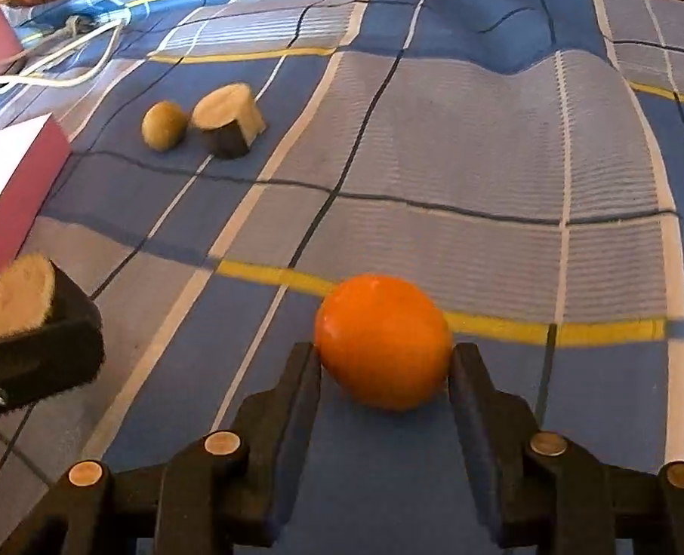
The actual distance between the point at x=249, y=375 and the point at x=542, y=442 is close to 99 mm.
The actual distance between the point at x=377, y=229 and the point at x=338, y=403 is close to 70 mm.
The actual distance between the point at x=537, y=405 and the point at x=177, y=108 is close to 225 mm.
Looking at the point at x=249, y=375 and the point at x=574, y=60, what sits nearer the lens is the point at x=249, y=375.
